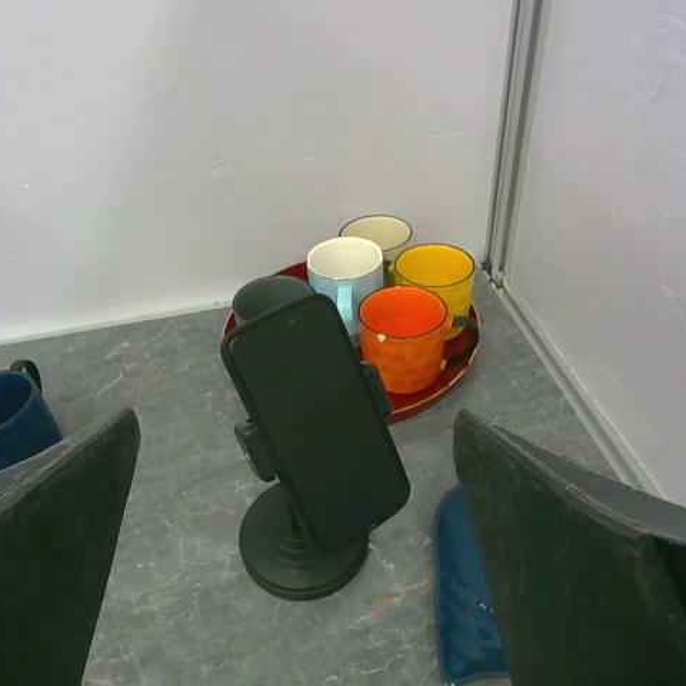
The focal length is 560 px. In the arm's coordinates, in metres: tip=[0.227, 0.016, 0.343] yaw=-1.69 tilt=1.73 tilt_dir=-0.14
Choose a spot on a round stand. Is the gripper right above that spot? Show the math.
Round stand: at (285, 565)
Where the gripper would land: below the picture
Error right in the picture ≈ -0.052 m
Error up in the picture ≈ 0.130 m
Picture right, in the arm's axes = (cos(yaw), sin(yaw)) = (cos(-1.69), sin(-1.69)) = (-0.119, -0.993)
Picture up, in the arm's axes = (-sin(yaw), cos(yaw)) = (0.993, -0.119)
Move = error right × picture right + error up × picture up = -0.052 × (-0.119, -0.993) + 0.130 × (0.993, -0.119) = (0.135, 0.036) m
Goal = tip + move = (0.227, 0.016) + (0.135, 0.036) = (0.362, 0.052) m
Distance to move = √(0.135² + 0.036²) = 0.140 m
Lined up (within 0.02 m)? 0.140 ≥ 0.02, so no
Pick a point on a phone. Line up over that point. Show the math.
Phone: at (310, 400)
Where the gripper would land: below the picture
Error right in the picture ≈ -0.008 m
Error up in the picture ≈ 0.129 m
Picture right, in the arm's axes = (cos(yaw), sin(yaw)) = (cos(-1.69), sin(-1.69)) = (-0.119, -0.993)
Picture up, in the arm's axes = (-sin(yaw), cos(yaw)) = (0.993, -0.119)
Move = error right × picture right + error up × picture up = -0.008 × (-0.119, -0.993) + 0.129 × (0.993, -0.119) = (0.129, -0.007) m
Goal = tip + move = (0.227, 0.016) + (0.129, -0.007) = (0.356, 0.009) m
Distance to move = √(0.129² + (-0.007)²) = 0.129 m
Lined up before the move (within 0.02 m)? 0.129 ≥ 0.02, so no
